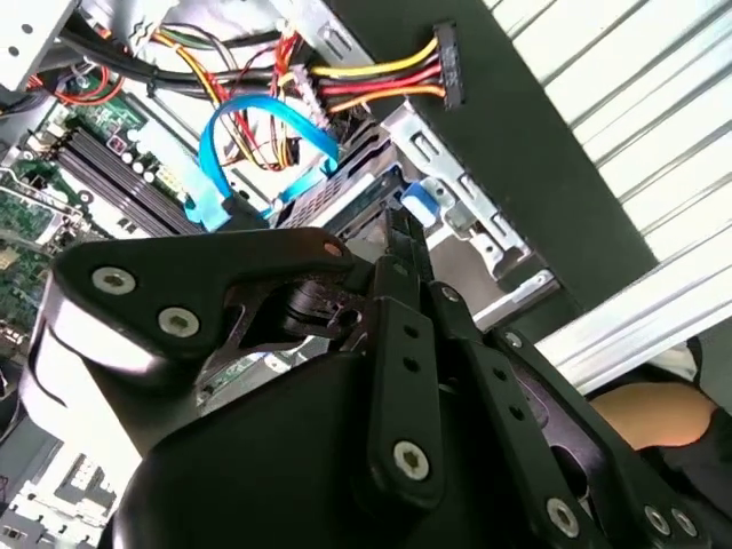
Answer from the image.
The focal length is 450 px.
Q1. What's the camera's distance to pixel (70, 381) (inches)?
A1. 2.8 in

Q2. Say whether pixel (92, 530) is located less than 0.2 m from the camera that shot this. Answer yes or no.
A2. no

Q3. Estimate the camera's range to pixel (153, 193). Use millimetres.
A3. 329 mm

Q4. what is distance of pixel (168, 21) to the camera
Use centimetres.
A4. 28.5 cm

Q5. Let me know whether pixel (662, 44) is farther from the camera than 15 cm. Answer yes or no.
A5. yes

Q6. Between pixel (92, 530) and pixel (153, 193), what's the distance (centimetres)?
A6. 28.2 cm

